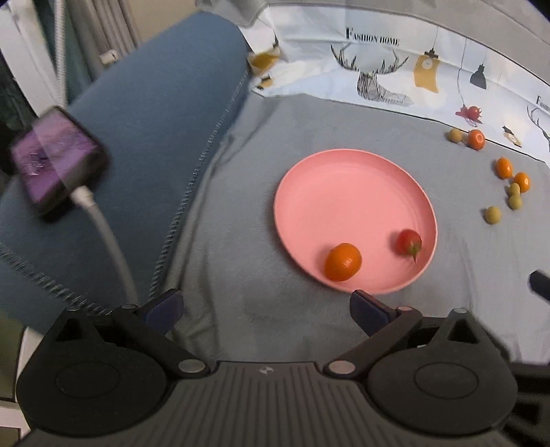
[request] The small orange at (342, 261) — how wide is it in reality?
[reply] 4.3 cm
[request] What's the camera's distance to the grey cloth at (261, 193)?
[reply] 32.3 cm
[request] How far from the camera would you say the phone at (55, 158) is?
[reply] 15.5 cm
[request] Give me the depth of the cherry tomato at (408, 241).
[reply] 25.5 cm
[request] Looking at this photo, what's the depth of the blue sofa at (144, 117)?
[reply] 22.2 cm
